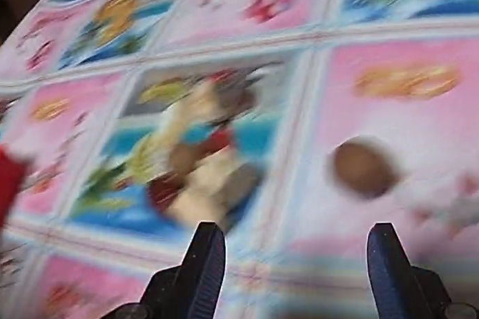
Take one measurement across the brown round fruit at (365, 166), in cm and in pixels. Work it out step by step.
Physical size ~ 2.3 cm
Edge pixels: (345, 187), (382, 150)
Size in pixels = sqrt((382 - 345)**2 + (187 - 150)**2) = 52 px
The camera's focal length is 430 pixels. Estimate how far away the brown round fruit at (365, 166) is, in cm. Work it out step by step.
Depth = focal length * physical size / size in pixels = 430 * 2.3 / 52 = 19.0 cm
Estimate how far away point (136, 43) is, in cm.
33.2
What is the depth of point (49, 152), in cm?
27.6
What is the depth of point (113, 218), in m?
0.213
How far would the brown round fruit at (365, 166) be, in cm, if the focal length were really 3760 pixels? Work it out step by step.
Depth = focal length * physical size / size in pixels = 3760 * 2.3 / 52 = 166.3 cm
